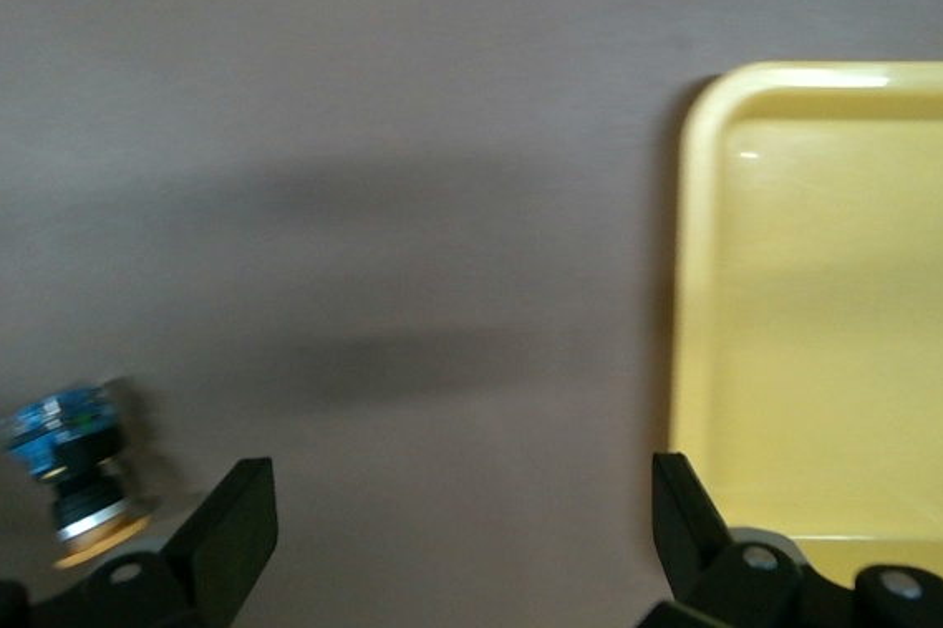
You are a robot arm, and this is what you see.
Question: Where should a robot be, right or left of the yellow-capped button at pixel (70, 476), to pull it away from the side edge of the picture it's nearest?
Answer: right

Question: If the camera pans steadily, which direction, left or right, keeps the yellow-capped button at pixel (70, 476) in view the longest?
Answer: left

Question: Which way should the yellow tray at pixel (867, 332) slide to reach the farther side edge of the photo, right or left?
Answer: left

